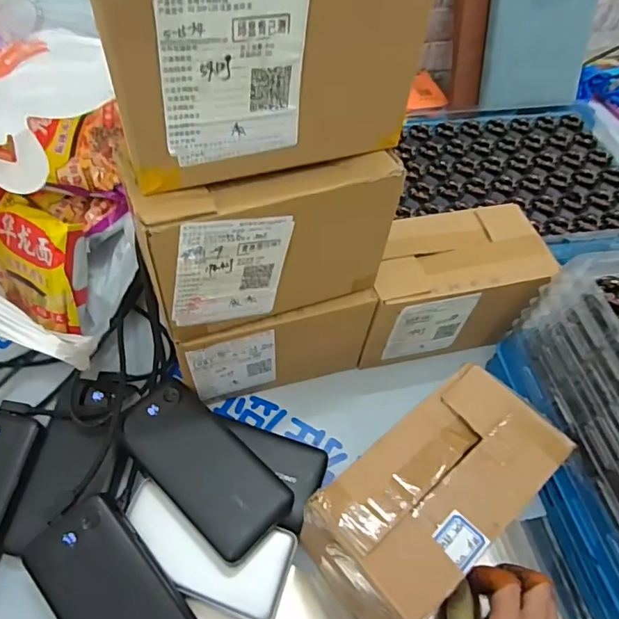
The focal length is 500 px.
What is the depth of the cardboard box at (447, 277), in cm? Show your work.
Edge pixels: (376, 295), (558, 263)
Physical size ≈ 18.6 cm
Size in the image = √((558 − 376)² + (295 − 263)²) = 185 px
Depth = focal length × physical size ÷ size in the image = 500 × 18.6 ÷ 185 = 50.3 cm
